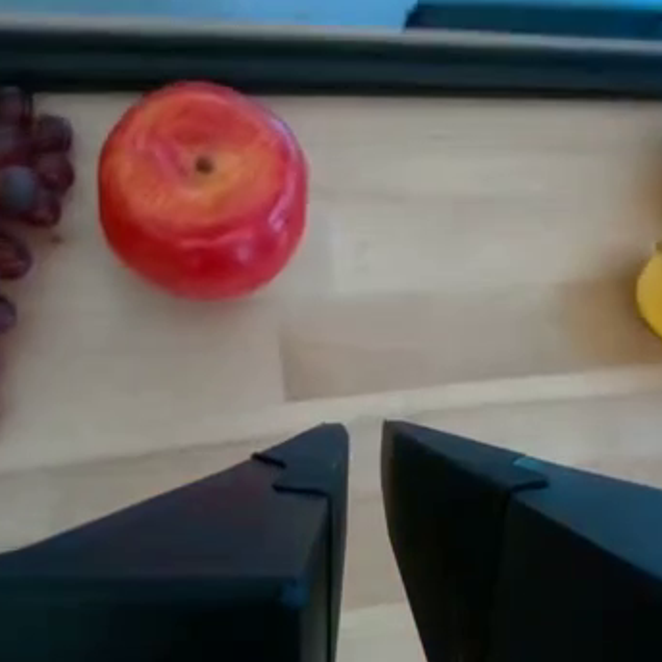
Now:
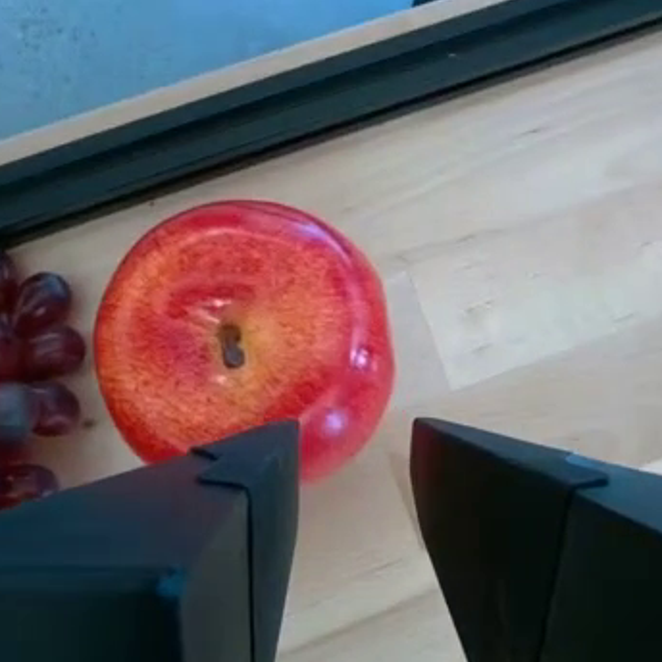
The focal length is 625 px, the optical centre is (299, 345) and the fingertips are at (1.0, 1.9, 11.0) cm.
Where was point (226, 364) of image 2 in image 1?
[191, 184]
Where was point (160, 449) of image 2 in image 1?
[131, 225]
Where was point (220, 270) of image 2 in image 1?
[206, 123]
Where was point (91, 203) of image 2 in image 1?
[108, 76]
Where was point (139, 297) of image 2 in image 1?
[147, 121]
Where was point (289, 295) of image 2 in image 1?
[247, 154]
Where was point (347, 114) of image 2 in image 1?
[315, 78]
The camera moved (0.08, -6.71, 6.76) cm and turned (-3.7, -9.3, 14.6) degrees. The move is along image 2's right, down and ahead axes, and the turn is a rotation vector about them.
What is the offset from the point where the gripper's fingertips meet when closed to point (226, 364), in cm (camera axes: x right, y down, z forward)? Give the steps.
Match in image 1: (191, 184)
Lens distortion: small
Without the rotation = (191, 184) rotated by (3.7, 9.3, -14.6) degrees = (250, 164)
Shift in y = 164 - 364 = -200 px
Pixels from centre = 164 - 345 = -181 px
Depth = (focal length * move down - pixels from centre * move ahead) / shift = (625 * (-6.71) - (-181) * 6.76) / (-200) = (-4193.75 - (-1223.56)) / (-200) = -2970.19 / (-200) = 14.9 cm
Right of the camera = (x - centre x) * depth / focal length = (226 - 299) * 14.9 / 625 = -1.7 cm
Down from the camera = (y - centre y) * depth / focal length = (364 - 345) * 14.9 / 625 = 0.5 cm
From the fingertips = (right, down, depth) - fingertips = (-1.7, 0.5, 14.9) - (1.0, 1.9, 11.0) = (-2.7, -1.4, 3.9) cm
Is that point where the fingertips would close? no
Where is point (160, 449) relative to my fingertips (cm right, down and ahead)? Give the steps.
Match in image 1: (131, 225)
Lens distortion: small
Without the rotation = (131, 225) rotated by (3.7, 9.3, -14.6) degrees = (205, 221)
Shift in y = 221 - 449 = -228 px
Pixels from centre = 221 - 345 = -124 px
Depth = (focal length * move down - pixels from centre * move ahead) / shift = (625 * (-6.71) - (-124) * 6.76) / (-228) = (-4193.75 - (-838.24)) / (-228) = -3355.51 / (-228) = 14.7 cm
Right of the camera = (x - centre x) * depth / focal length = (160 - 299) * 14.7 / 625 = -3.3 cm
Down from the camera = (y - centre y) * depth / focal length = (449 - 345) * 14.7 / 625 = 2.4 cm
From the fingertips = (right, down, depth) - fingertips = (-3.3, 2.4, 14.7) - (1.0, 1.9, 11.0) = (-4.3, 0.5, 3.7) cm
Is that point where the fingertips would close? no
